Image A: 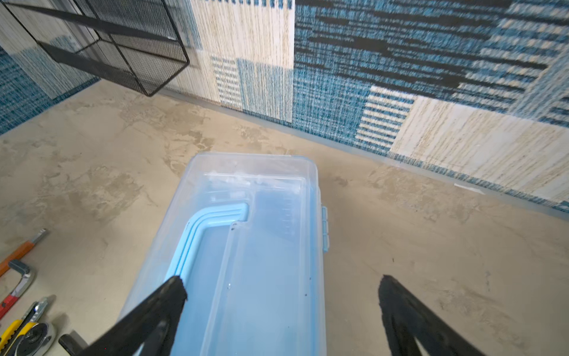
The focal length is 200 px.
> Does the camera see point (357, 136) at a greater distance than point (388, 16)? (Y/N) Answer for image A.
Y.
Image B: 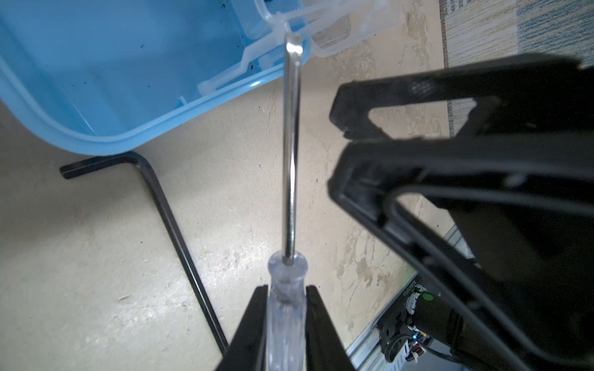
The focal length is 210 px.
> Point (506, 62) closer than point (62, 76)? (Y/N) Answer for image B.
Y.
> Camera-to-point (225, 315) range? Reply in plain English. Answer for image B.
Depth: 0.190 m.
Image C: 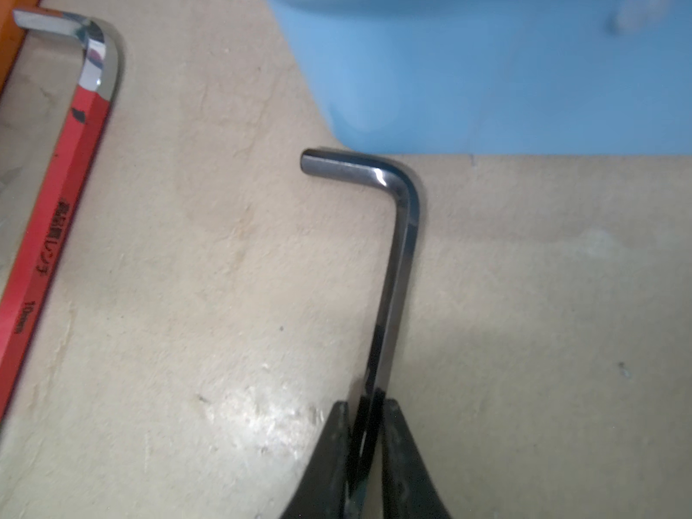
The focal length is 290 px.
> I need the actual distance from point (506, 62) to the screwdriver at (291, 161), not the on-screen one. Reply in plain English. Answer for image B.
Roughly 0.082 m.
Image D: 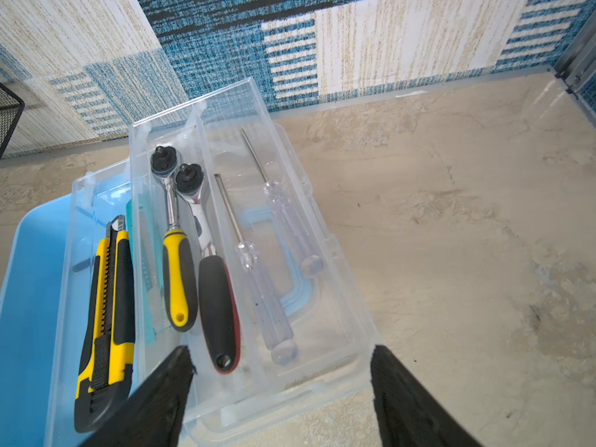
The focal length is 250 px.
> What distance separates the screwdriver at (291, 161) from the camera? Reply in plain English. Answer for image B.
It's roughly 0.063 m from the lens.
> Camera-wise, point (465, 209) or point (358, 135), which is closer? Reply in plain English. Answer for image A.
Point (465, 209) is nearer the lens.
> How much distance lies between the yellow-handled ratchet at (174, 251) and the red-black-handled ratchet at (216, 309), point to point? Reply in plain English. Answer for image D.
0.052 m or so.
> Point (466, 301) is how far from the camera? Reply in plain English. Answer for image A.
Roughly 0.239 m.
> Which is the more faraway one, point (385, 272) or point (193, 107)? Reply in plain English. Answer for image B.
Point (385, 272) is farther.
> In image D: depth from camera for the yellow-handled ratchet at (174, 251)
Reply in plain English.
About 0.168 m from the camera.
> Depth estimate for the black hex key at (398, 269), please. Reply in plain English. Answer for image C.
I'd estimate 0.099 m.
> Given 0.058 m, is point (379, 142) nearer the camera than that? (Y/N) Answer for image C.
N.
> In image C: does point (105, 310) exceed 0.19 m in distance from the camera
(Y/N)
N.
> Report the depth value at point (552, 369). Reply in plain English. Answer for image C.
Point (552, 369) sits about 0.090 m away.
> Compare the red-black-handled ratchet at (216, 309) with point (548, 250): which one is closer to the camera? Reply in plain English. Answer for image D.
Pretty sure it's the red-black-handled ratchet at (216, 309).
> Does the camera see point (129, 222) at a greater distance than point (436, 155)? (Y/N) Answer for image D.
N.
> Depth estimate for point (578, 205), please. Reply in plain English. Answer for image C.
0.093 m.
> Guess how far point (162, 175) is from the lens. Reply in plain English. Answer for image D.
Close to 0.201 m.
